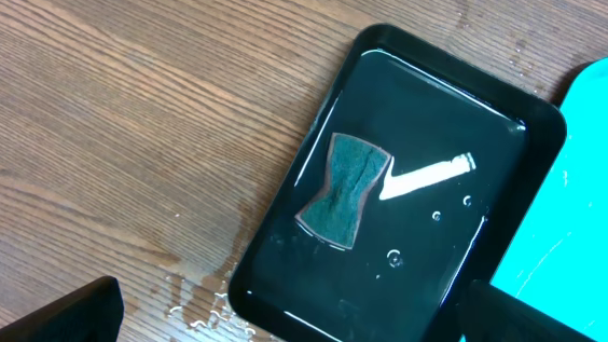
Looking through the camera, the point at (243, 208) is about 32.5 cm away.
Measured from the camera, the point at (265, 44) is 32.8 cm away.
The point at (479, 155) has a depth from the camera of 32.2 cm.
The distance from the camera to the point at (309, 27) is 32.8 cm.
From the lens, the point at (253, 107) is about 32.7 cm away.
The point at (309, 27) and the point at (26, 233) are 33.5 cm apart.
